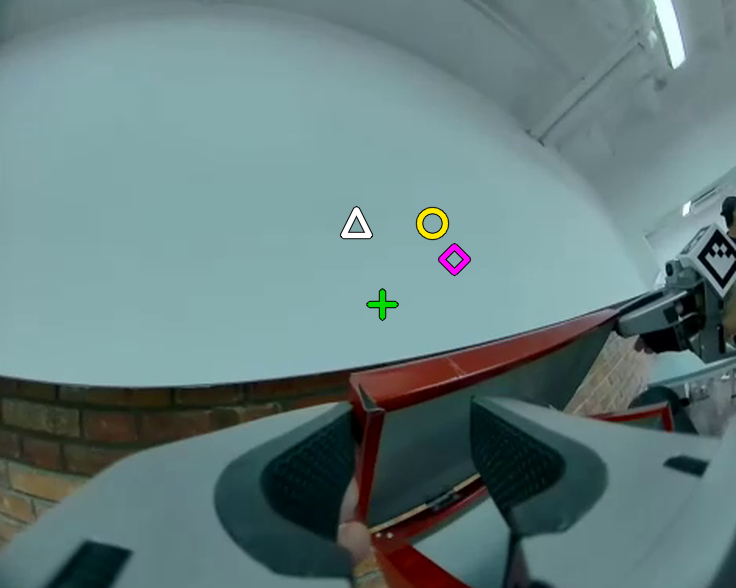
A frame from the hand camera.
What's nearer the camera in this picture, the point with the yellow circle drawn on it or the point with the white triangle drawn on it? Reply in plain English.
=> Pretty sure it's the point with the white triangle drawn on it.
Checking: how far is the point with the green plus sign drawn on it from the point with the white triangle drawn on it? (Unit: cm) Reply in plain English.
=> It's about 15.0 centimeters.
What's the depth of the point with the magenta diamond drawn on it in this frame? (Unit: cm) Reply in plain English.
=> Roughly 43.7 centimeters.
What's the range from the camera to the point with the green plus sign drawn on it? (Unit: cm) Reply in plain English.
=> Approximately 34.6 centimeters.
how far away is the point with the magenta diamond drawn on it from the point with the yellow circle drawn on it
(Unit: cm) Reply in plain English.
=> 8.9 centimeters or so.
